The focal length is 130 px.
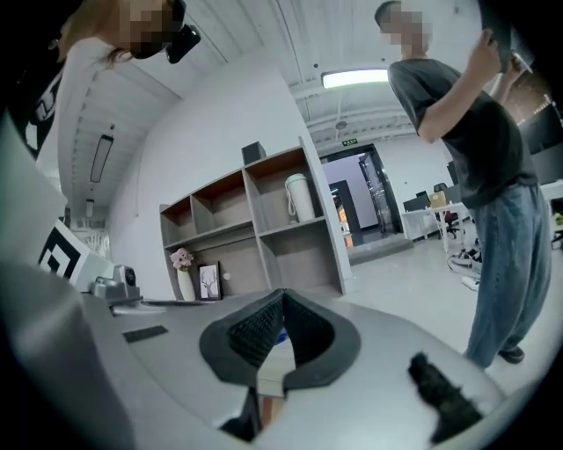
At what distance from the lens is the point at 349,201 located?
3143 mm

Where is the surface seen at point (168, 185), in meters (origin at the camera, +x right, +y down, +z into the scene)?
(-0.912, -0.306, 0.821)

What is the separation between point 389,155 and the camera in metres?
2.594

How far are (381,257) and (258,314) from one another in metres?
3.154

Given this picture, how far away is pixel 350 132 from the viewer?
2535 millimetres

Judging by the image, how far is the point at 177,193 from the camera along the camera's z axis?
0.777 meters

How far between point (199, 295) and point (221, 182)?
620 mm

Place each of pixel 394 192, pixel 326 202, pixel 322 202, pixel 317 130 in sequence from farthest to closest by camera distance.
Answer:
pixel 394 192
pixel 317 130
pixel 326 202
pixel 322 202

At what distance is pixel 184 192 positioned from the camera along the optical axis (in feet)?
2.477

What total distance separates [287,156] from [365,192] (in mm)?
3293

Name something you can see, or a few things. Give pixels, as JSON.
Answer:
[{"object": "standing person", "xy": [492, 175]}]

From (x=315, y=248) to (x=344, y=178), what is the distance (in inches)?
126.41

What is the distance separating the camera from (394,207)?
265.0cm

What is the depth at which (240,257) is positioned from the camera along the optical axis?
63.5 centimetres

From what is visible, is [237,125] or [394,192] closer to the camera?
[237,125]

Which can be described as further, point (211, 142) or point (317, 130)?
point (317, 130)

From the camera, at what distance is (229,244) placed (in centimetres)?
65.0

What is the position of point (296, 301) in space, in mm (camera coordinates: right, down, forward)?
(8, 56, 88)
